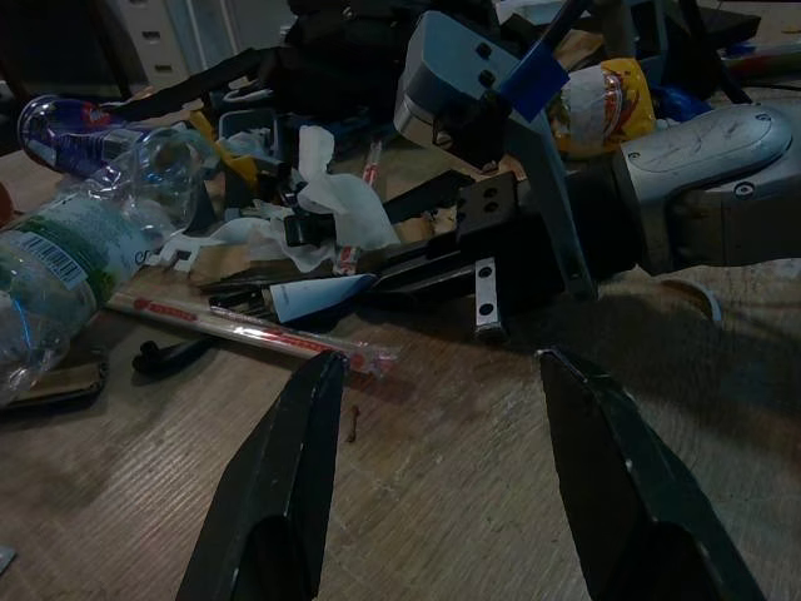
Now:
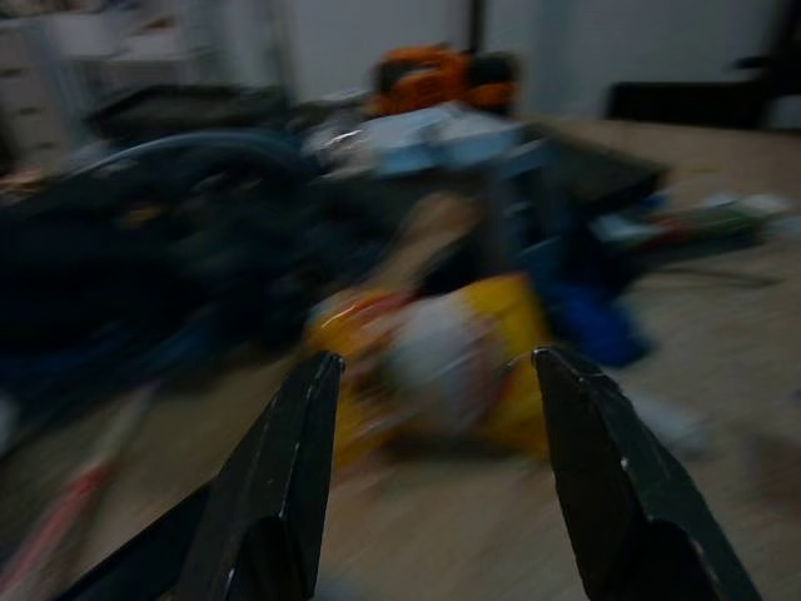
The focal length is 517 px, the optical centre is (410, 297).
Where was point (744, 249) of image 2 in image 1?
out of view
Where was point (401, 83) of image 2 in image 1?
out of view
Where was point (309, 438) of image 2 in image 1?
on the gripper
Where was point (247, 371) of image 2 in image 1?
hidden
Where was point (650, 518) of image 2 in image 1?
on the gripper
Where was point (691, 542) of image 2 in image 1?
on the gripper
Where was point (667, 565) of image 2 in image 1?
on the gripper
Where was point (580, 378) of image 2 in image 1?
on the gripper
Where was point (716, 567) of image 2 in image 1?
on the gripper
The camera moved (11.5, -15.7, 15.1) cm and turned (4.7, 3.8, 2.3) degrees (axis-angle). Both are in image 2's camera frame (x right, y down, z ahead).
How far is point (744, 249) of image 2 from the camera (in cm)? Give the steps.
Match in image 1: out of view, so can't triangulate
Depth by eye ≈ 35.2 cm
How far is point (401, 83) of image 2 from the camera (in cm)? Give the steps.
Match in image 1: out of view, so can't triangulate
Depth by eye ≈ 56.7 cm
